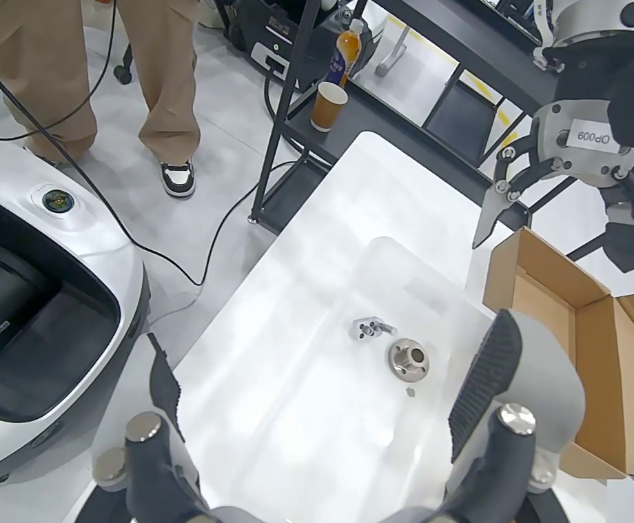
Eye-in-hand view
> What distance is the surface at (457, 271) from the camera at in millimetres? Answer in JSON.
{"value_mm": 500}
> Which one's nearer, the surface at (193, 242) or the surface at (232, 463)? Answer in JSON.
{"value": "surface at (232, 463)"}
> Give me the range from the camera to the surface at (359, 94). Answer in millimetres. Answer in JSON.
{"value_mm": 1004}
> Estimate depth: the surface at (204, 309). Answer in millimetres. Answer in JSON.
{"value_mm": 916}
> quick q: the surface at (497, 437) under 90mm from the cam? Answer in JSON.
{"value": true}
> For this image, determine the depth of the surface at (580, 52). Answer in millimetres. Answer in JSON.
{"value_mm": 217}
